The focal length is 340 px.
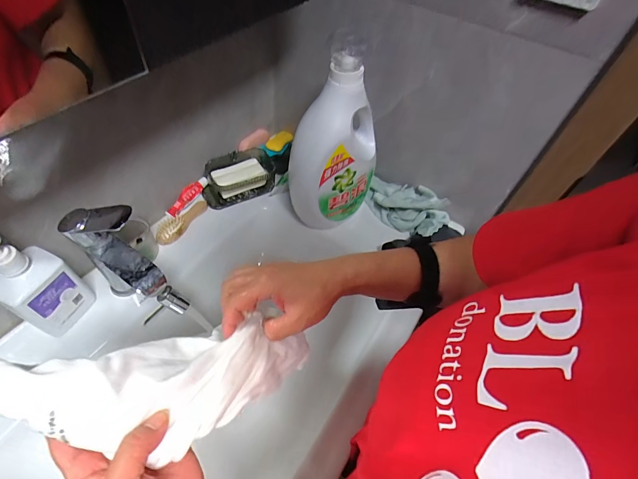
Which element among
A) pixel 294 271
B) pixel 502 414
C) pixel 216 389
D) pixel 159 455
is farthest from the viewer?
pixel 294 271

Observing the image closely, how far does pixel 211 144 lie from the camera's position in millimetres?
739

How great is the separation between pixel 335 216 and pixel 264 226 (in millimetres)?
148

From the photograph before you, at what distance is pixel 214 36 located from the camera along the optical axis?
1.873 ft

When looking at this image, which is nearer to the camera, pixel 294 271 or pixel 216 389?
pixel 216 389

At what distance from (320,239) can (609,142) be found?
1.587ft

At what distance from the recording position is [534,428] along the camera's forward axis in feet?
0.560

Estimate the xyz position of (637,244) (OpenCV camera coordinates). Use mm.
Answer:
(178, 3, 189)

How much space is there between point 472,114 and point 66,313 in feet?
2.585

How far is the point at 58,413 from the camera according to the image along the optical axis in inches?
8.60

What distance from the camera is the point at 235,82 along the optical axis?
2.226 ft

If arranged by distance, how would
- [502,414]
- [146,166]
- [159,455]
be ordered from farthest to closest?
[146,166] → [159,455] → [502,414]

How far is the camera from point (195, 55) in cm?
58.6

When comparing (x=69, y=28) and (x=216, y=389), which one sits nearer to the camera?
(x=216, y=389)

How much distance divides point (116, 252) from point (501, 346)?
482 mm

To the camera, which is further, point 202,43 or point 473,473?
point 202,43

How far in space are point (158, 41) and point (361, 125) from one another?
35.9cm

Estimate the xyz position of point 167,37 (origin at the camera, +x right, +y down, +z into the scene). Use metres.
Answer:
(-0.247, -0.330, 0.552)

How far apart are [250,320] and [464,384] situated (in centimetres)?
22.8

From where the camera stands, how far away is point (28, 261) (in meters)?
0.440

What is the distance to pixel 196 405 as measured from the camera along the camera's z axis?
26.9 cm

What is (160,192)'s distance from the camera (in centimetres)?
67.0

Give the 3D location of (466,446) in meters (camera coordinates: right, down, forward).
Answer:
(0.086, 0.120, 0.196)
